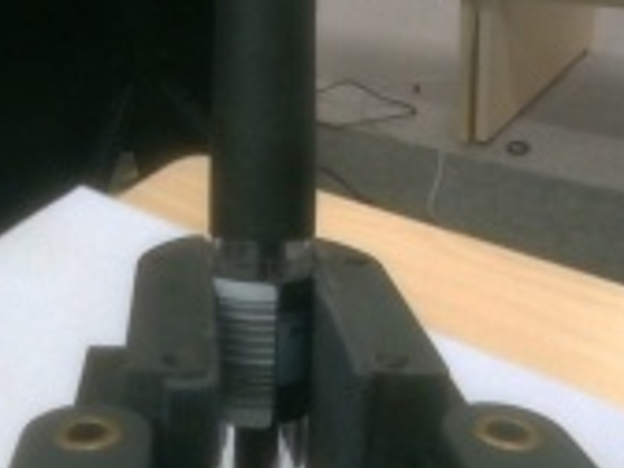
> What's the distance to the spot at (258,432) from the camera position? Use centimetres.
I'd say 9.1 cm.
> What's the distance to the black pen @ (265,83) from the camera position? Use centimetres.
I'd say 8.8 cm.
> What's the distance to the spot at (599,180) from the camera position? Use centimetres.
I'd say 173.8 cm.
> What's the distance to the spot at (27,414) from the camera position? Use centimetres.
I'd say 35.0 cm.
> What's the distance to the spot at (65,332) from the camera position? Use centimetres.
I'd say 39.6 cm.
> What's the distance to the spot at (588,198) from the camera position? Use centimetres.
I'd say 168.9 cm.
